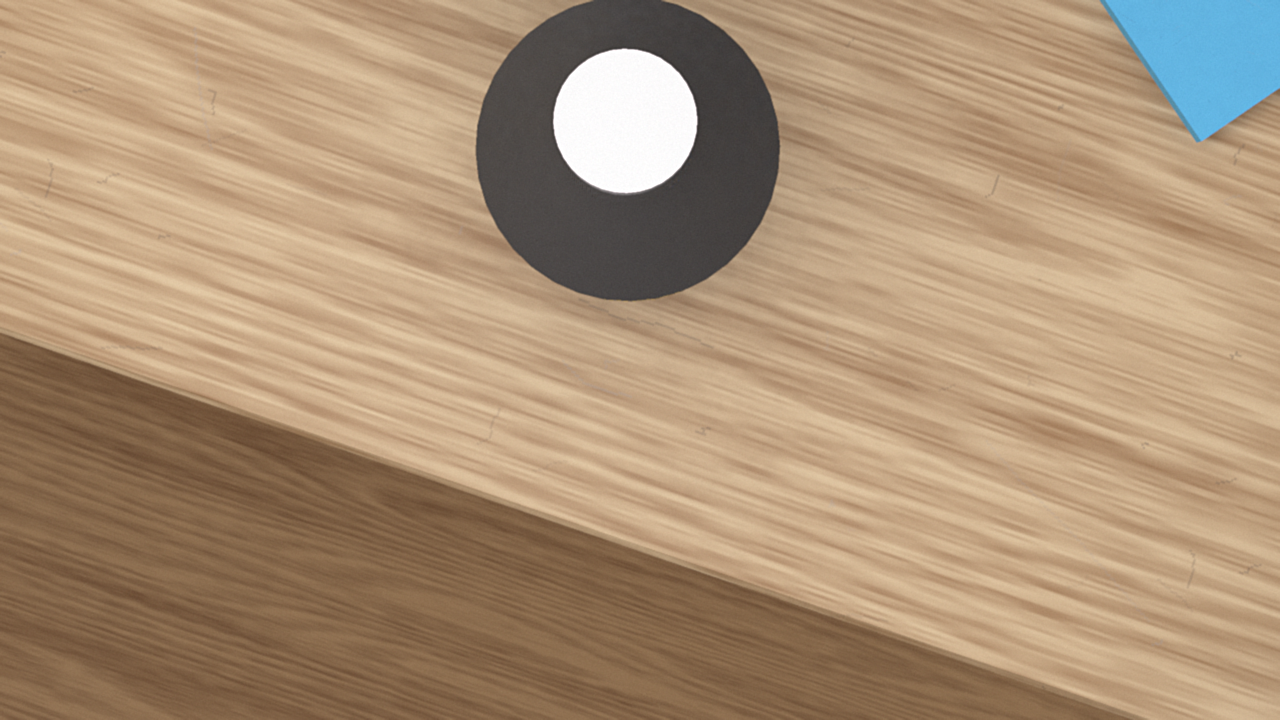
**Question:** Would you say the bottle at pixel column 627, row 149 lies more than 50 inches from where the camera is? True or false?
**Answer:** False

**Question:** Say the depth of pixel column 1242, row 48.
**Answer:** Roughly 36.1 inches from the viewpoint.

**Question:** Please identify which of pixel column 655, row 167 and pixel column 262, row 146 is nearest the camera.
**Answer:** Pixel column 655, row 167 is in front.

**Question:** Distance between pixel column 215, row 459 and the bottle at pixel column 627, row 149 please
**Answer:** approx 49.3 inches

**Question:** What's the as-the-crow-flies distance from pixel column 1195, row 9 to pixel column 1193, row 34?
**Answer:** Straight line: 0.3 inches.

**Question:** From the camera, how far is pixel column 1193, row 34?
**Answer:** The depth is 36.1 inches.

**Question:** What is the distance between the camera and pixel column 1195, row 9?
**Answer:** Close to 36.0 inches.

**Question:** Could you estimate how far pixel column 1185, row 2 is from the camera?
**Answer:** Roughly 36.0 inches.

